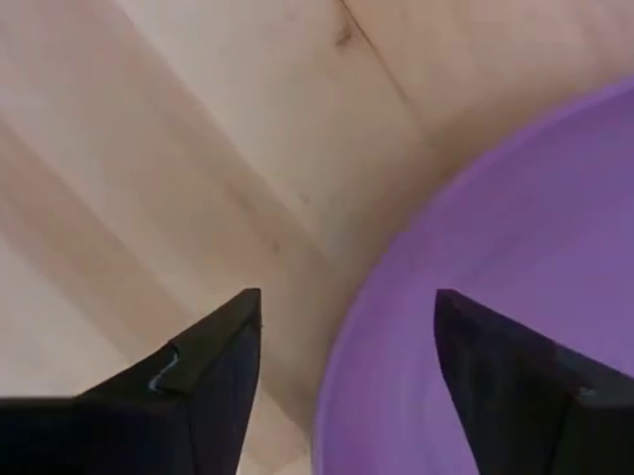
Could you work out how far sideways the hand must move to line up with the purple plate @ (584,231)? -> 62 millimeters right.
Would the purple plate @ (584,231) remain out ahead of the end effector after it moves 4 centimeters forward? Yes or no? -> No.
